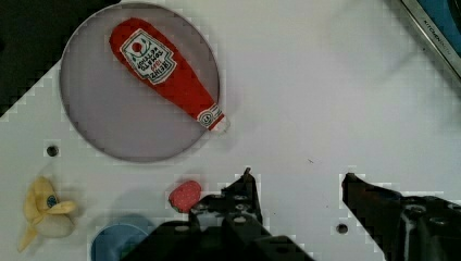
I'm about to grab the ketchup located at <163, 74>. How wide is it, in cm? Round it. Somewhere near 6 cm.
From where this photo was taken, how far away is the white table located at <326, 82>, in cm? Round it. Estimated at 54 cm.
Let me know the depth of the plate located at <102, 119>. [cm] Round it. I'd estimate 52 cm.
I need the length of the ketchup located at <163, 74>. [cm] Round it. 22 cm.
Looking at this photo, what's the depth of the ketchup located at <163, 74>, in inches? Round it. Depth: 19 in.
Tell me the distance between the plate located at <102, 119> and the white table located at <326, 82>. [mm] About 359 mm apart.
